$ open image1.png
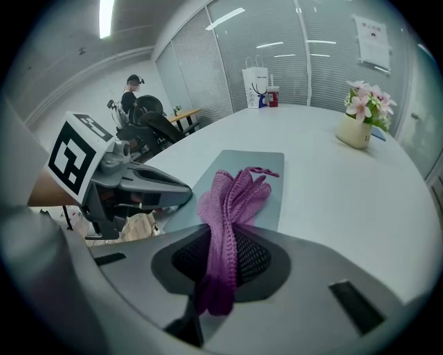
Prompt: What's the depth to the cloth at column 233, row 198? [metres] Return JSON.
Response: {"result_m": 0.102}

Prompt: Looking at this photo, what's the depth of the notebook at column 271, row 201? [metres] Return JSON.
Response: {"result_m": 0.136}

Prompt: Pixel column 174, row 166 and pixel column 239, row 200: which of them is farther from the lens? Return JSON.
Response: {"result": "pixel column 174, row 166"}

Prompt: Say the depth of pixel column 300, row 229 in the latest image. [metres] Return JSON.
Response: {"result_m": 0.105}

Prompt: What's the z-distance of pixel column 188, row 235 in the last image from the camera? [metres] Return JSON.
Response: {"result_m": 0.078}

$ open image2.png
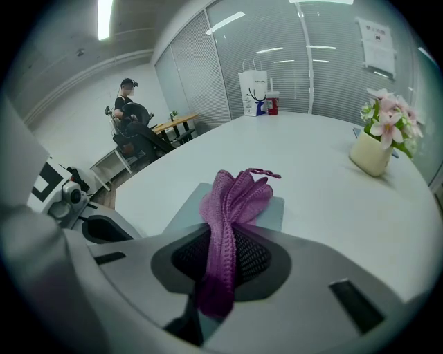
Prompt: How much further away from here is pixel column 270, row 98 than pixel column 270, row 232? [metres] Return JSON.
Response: {"result_m": 0.425}

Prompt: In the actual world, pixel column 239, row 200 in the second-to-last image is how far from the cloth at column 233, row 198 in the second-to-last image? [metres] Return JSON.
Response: {"result_m": 0.009}

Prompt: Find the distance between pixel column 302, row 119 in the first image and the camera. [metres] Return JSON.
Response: {"result_m": 0.369}

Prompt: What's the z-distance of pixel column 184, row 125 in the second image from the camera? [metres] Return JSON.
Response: {"result_m": 1.696}

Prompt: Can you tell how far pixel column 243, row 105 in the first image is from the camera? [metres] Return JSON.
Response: {"result_m": 1.427}

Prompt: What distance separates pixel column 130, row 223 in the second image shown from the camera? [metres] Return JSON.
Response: {"result_m": 0.165}

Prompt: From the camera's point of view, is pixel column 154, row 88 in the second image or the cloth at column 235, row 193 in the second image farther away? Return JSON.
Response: {"result": "pixel column 154, row 88 in the second image"}

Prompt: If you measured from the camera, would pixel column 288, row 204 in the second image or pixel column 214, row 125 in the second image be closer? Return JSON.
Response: {"result": "pixel column 288, row 204 in the second image"}

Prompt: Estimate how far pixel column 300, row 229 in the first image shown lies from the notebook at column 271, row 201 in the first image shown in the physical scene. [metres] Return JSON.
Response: {"result_m": 0.054}

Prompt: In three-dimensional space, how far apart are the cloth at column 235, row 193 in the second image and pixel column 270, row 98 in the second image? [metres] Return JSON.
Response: {"result_m": 0.667}

